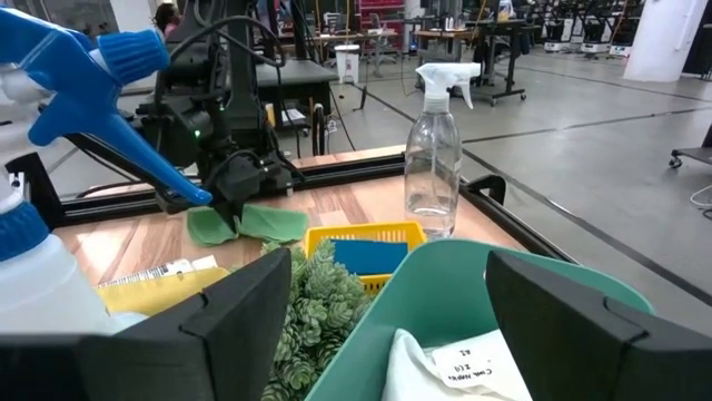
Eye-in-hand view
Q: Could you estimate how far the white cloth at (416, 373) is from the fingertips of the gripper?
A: ~0.199m
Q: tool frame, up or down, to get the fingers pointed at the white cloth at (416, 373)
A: Down
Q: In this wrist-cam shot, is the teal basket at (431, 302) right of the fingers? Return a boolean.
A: True
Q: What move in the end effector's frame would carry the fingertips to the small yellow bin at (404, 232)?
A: 0.053m to the right, 0.154m down, 0.350m forward
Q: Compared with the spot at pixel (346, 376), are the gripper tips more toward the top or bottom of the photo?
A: Top
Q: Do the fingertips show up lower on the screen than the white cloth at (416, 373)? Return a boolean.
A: False
